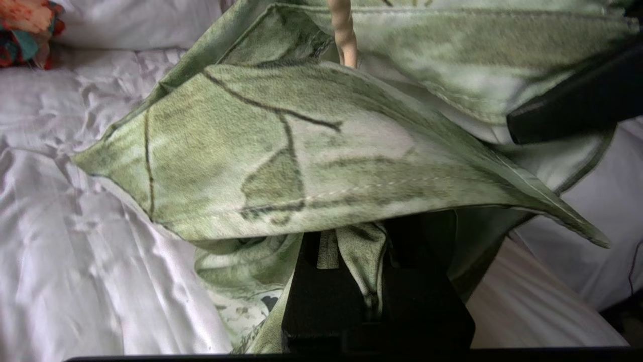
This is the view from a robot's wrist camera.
So how far away from us is the spot at (172, 251) in this picture? (in centimeters) A rough figure will do.
Answer:
40 cm.
Find how much deeper the spot at (605, 256) is than the spot at (10, 106) in this image. (in centimeters) A rough figure will do.
Answer:
37 cm.
Does the spot at (152, 294) or the spot at (87, 63) sit farther from the camera?
Answer:
The spot at (87, 63).
between the spot at (186, 319) and the spot at (36, 60) which is further from camera
Answer:
The spot at (36, 60).
Taking depth into account, what's the distance between the spot at (87, 63) and the spot at (36, 60)? (in centimeters) A rough figure will do.
Answer:
9 cm.
Compute the norm of the vector from the spot at (186, 319) to the spot at (172, 251). (in centimeters) A rough figure will do.
Answer:
9 cm.
